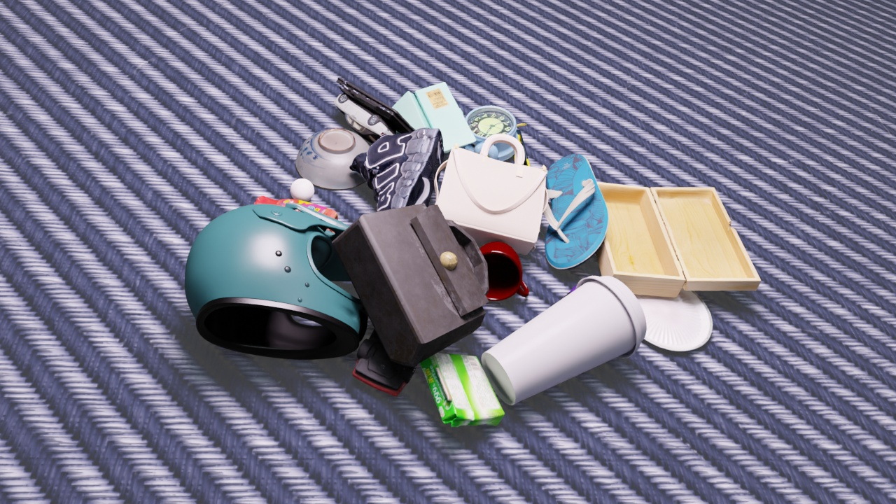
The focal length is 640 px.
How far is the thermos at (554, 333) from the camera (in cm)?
92.1
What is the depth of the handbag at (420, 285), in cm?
87.9
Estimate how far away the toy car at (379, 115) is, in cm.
122.1
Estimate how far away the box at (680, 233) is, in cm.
112.6
